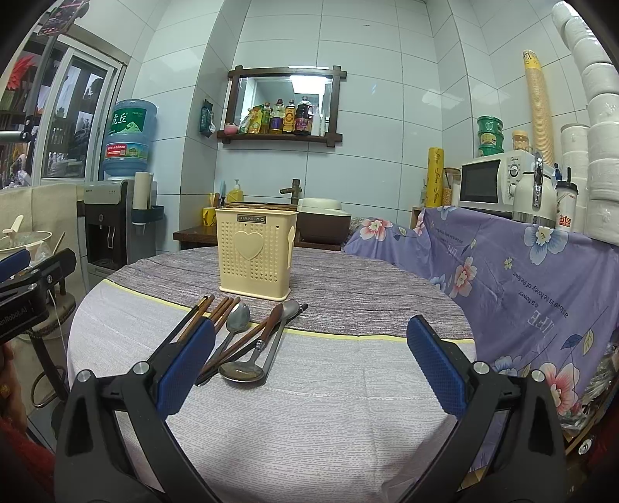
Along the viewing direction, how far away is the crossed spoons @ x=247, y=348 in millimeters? 265 millimeters.
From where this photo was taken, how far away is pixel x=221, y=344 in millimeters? 270 millimeters.
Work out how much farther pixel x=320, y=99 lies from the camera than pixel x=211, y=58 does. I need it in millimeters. 340 millimeters.
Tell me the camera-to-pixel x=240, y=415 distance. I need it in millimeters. 165 millimeters.
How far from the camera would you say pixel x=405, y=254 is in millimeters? 958 millimeters.
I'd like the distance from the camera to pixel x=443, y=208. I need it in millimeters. 1023 millimeters.
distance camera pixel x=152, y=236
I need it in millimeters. 1051 millimeters.
